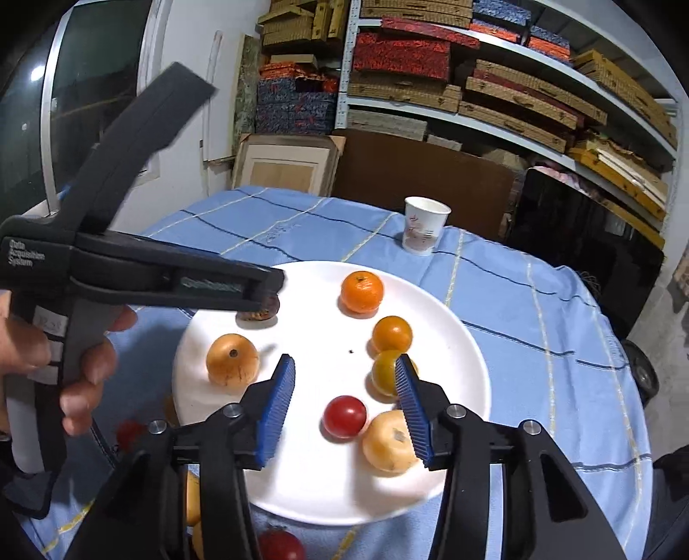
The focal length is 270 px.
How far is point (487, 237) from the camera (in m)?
1.09
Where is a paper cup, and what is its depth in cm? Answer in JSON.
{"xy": [426, 214], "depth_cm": 37.2}
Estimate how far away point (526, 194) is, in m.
0.88
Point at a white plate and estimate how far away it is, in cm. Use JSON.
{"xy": [319, 481], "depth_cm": 14.1}
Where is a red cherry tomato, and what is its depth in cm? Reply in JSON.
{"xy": [345, 413], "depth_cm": 16.2}
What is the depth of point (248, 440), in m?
0.07
